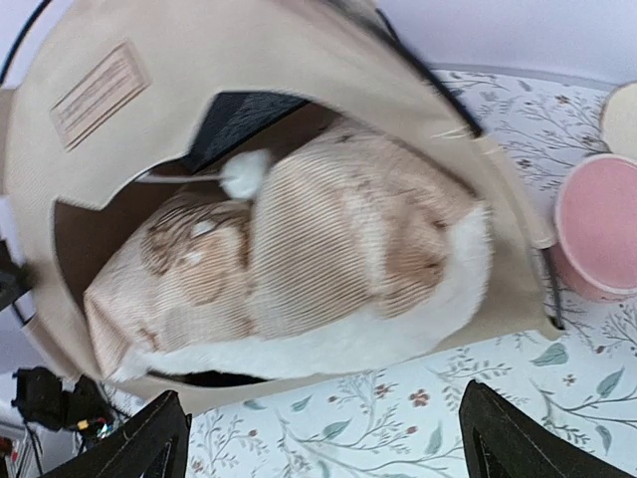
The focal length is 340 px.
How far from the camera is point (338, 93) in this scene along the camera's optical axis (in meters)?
0.137

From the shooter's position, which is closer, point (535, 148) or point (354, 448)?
point (354, 448)

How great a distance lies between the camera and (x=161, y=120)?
149mm

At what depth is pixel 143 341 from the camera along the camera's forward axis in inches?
7.79

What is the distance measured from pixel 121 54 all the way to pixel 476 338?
12.17 inches

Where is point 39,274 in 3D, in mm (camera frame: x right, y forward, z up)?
(-199, 183, -26)

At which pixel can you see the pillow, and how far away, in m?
[328, 249], 0.155 m

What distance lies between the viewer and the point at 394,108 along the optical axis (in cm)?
13.6

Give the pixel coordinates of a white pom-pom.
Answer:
(245, 173)

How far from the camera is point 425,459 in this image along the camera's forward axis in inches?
9.25

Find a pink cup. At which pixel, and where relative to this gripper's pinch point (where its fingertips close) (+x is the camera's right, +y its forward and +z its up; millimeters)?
[595, 234], offset (220, 118, 55)

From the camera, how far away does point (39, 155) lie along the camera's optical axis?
0.509ft

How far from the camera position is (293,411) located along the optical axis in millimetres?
311

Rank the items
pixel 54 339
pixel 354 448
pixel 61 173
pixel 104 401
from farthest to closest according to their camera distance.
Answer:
pixel 104 401, pixel 354 448, pixel 54 339, pixel 61 173

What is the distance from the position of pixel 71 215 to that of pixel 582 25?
1.844ft

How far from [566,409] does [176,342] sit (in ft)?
0.971

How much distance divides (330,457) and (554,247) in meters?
0.278

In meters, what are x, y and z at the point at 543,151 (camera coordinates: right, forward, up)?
(0.249, 0.314, 0.096)

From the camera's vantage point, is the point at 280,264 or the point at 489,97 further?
the point at 489,97

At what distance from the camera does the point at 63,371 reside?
0.208 m
